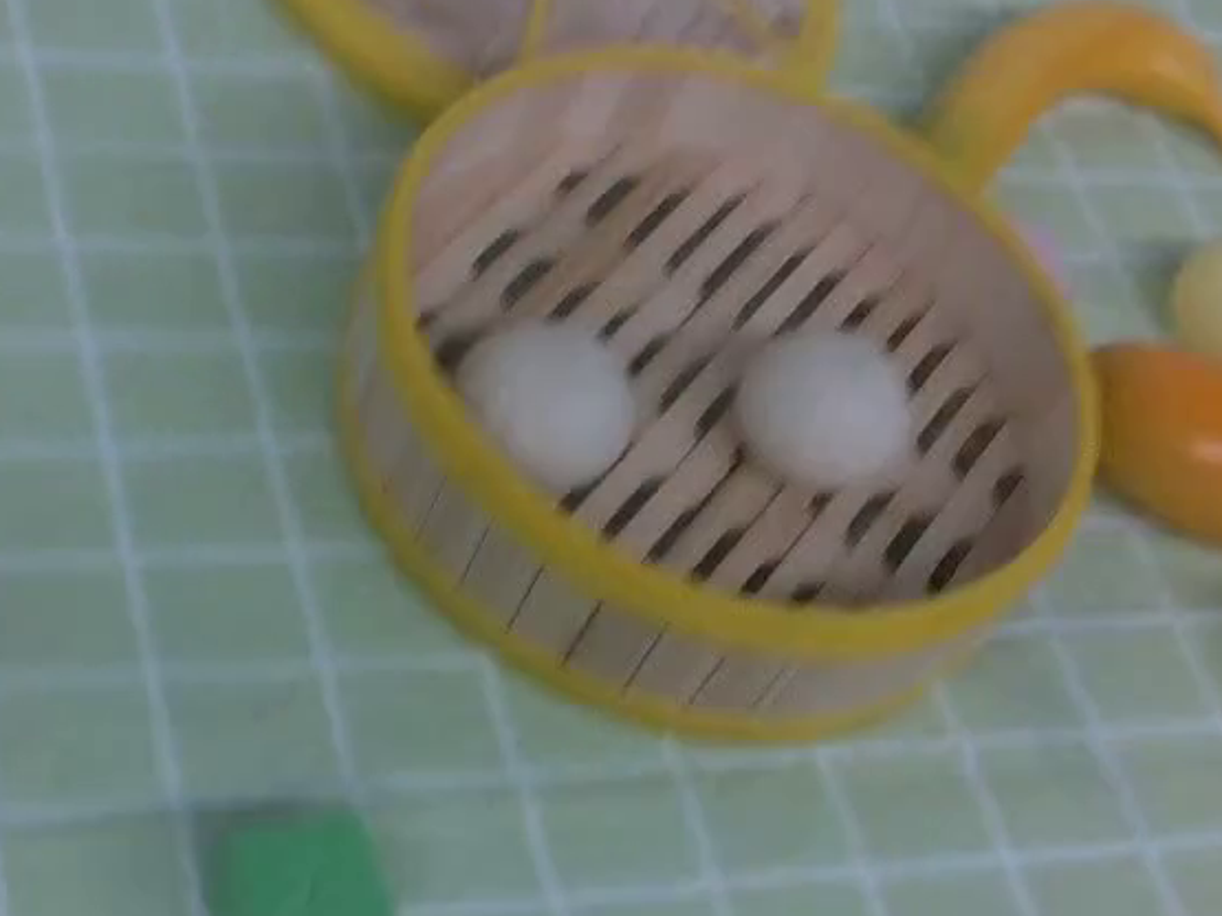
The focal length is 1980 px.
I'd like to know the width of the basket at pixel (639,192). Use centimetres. Approximately 21.2 cm
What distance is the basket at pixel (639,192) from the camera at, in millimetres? Approximately 652 mm
